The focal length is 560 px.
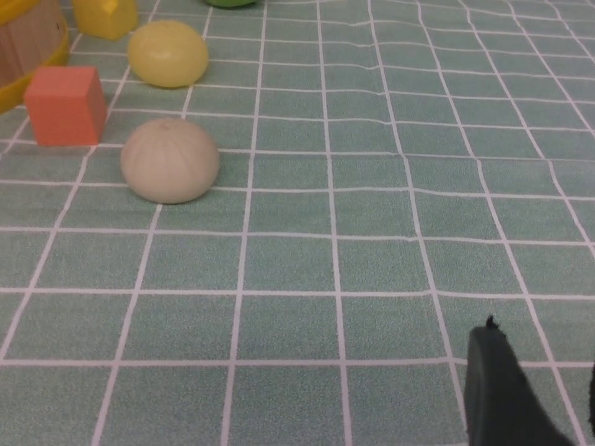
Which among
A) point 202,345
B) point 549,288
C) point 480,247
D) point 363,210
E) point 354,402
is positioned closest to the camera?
point 354,402

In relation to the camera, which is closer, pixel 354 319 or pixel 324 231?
pixel 354 319

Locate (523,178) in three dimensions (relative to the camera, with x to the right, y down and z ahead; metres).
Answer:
(0.141, -0.028, 0.346)

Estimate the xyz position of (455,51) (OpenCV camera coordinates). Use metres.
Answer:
(0.135, -0.147, 0.478)

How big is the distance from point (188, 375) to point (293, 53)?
0.31 m

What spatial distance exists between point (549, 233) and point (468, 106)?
139mm

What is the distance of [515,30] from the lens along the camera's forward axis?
51.3cm

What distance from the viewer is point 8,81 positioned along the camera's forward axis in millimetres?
380

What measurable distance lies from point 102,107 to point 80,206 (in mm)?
83

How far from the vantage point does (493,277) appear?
0.28m

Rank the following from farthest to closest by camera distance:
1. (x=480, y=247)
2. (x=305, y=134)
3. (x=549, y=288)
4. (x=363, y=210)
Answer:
(x=305, y=134), (x=363, y=210), (x=480, y=247), (x=549, y=288)

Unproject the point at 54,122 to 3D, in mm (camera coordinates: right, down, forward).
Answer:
(-145, -60, 349)

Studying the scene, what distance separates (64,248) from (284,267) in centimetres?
11.2

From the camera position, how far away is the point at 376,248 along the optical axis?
29.8cm

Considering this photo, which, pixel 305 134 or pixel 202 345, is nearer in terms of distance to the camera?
pixel 202 345

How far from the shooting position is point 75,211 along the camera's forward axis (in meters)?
0.32

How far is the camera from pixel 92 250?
0.29 meters

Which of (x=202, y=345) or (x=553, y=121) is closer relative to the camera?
(x=202, y=345)

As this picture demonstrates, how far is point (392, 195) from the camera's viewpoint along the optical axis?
13.07 inches

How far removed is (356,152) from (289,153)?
44mm

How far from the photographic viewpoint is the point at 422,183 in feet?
1.12

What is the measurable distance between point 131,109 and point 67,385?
216 mm

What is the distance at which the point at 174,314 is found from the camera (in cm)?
26.4
